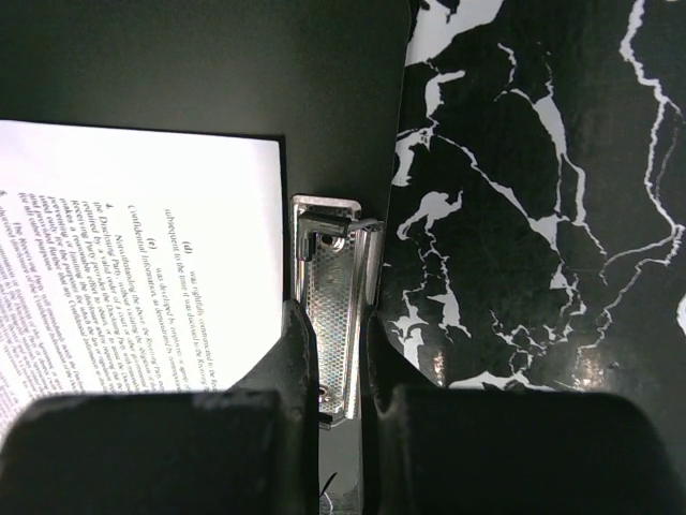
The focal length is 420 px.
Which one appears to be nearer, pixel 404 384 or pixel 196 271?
pixel 404 384

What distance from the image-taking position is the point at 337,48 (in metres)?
0.110

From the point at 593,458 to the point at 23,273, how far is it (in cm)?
20.7

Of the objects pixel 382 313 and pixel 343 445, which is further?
pixel 343 445

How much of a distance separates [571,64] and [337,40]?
6.0 centimetres

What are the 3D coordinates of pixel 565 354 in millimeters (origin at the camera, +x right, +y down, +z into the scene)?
(78, 33, 149)

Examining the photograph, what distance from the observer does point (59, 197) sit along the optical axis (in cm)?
14.8

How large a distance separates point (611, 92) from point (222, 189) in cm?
11.3

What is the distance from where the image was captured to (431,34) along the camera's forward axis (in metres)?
0.106

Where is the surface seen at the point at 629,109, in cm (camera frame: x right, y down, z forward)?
(7.3, -3.9, 10.7)

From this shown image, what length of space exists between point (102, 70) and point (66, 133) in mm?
27

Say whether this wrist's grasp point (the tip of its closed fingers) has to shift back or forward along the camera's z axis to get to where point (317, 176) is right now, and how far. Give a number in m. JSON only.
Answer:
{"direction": "back", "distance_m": 0.021}

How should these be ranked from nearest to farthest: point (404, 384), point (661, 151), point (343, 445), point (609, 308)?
point (404, 384), point (661, 151), point (609, 308), point (343, 445)

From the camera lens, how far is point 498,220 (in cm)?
12.8

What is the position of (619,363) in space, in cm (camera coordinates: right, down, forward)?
(9.6, 3.6, 14.7)

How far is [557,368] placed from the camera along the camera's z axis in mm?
153

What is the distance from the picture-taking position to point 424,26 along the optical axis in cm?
10.5

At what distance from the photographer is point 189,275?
0.156 meters

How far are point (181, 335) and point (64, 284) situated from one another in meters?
0.052

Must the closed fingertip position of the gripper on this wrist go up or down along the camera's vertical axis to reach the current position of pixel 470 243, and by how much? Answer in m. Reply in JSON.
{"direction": "up", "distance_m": 0.025}

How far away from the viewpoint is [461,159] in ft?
0.395

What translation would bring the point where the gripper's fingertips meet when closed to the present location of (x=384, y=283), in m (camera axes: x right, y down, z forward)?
(0.015, -0.012, -0.003)

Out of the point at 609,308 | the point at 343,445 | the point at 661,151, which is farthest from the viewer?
the point at 343,445

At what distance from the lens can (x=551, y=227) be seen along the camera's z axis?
12.6cm

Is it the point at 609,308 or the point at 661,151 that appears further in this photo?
the point at 609,308

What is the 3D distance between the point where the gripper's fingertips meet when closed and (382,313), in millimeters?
15

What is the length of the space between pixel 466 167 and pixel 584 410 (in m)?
0.098
